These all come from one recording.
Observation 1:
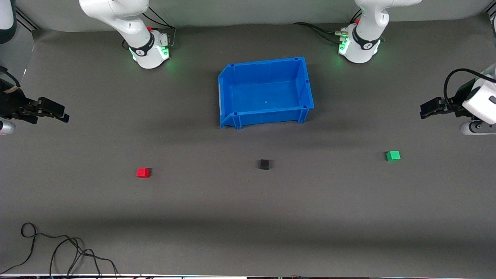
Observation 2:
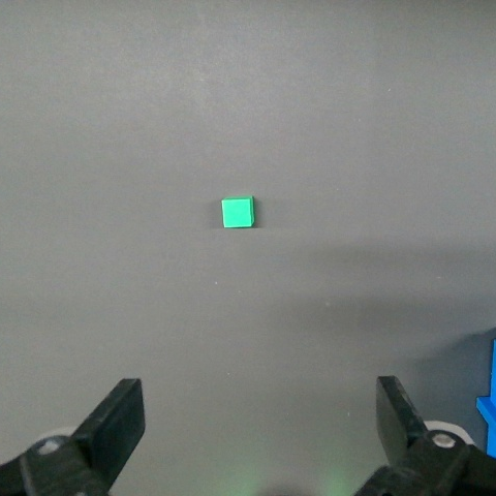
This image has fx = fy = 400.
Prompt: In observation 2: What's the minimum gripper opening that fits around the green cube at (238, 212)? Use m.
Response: ~0.044m

